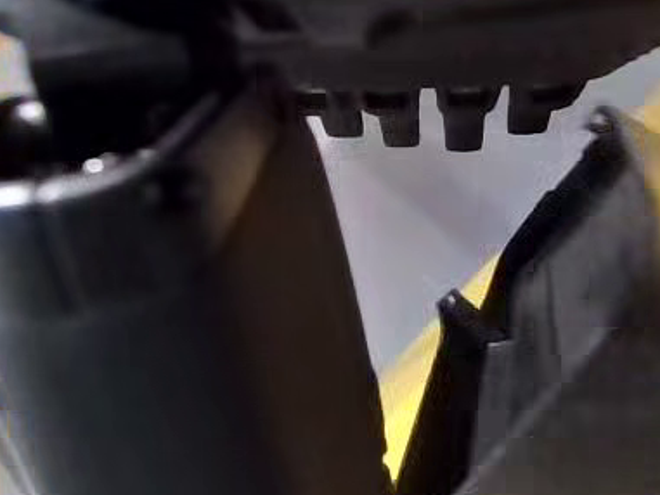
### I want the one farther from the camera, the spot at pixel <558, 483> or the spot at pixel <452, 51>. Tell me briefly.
The spot at pixel <558, 483>, by depth.

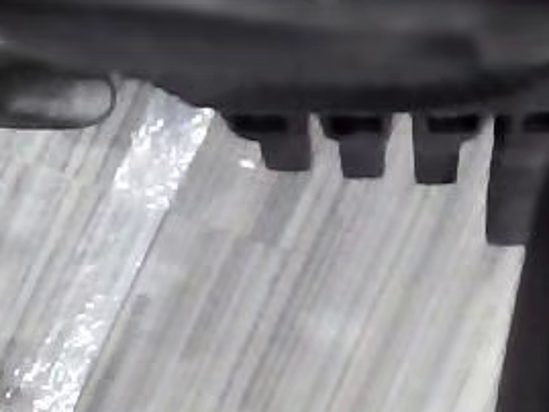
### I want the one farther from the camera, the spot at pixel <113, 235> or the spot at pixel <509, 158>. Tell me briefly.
The spot at pixel <113, 235>, by depth.

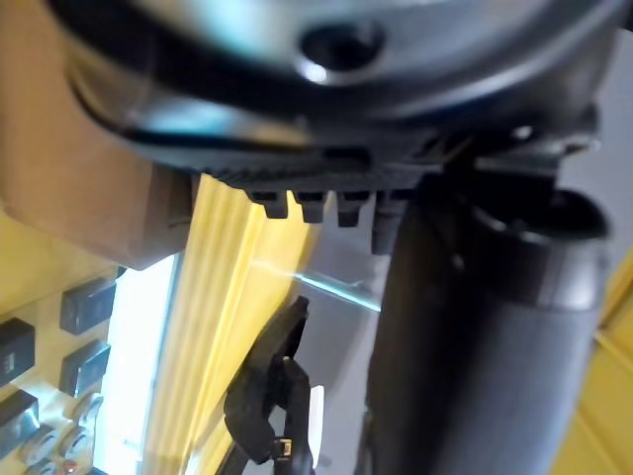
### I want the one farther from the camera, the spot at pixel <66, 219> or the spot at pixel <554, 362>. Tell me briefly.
The spot at pixel <66, 219>, by depth.

